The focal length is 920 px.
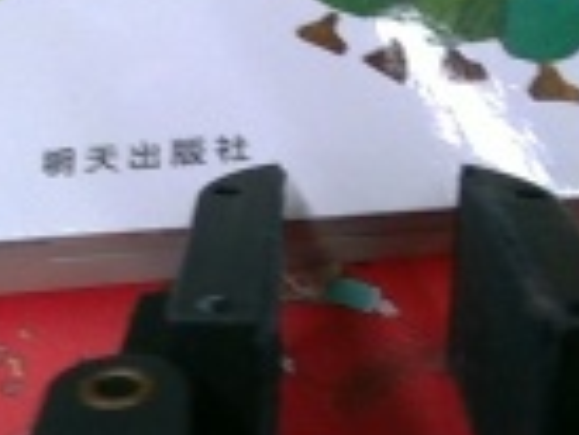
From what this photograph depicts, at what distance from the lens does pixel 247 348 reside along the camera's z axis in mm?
67

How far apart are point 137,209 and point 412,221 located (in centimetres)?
2.9

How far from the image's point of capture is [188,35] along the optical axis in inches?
4.19

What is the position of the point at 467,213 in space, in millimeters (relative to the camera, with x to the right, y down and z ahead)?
(17, 0, 89)

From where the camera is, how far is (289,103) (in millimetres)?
101

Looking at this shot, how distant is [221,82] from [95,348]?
0.108 ft

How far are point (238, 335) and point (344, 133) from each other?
38 mm

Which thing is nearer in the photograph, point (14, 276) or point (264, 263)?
point (264, 263)

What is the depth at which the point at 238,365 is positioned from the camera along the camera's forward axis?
0.067 meters

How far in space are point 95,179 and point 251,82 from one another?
0.068 ft

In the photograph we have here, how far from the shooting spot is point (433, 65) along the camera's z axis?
0.103m

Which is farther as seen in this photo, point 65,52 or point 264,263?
point 65,52

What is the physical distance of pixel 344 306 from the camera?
11.0cm

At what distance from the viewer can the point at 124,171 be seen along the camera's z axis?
9.9 cm

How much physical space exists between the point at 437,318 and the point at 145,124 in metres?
0.042

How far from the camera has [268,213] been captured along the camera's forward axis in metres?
0.086

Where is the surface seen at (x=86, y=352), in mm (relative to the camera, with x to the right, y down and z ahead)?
(-23, 15, 104)

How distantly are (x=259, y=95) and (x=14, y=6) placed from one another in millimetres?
34

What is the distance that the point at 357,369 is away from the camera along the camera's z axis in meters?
0.109

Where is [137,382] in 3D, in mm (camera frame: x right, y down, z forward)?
(-10, 11, 63)
